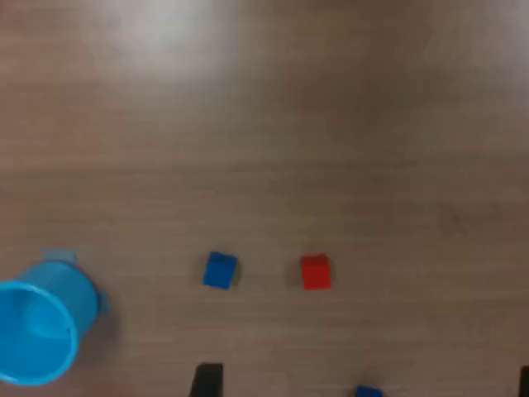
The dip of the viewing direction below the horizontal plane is 76°.
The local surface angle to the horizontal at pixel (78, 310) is 82°.
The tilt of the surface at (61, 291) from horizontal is 81°.
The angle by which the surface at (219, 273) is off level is 14°.
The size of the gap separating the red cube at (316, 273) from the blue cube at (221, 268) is 0.061 m.
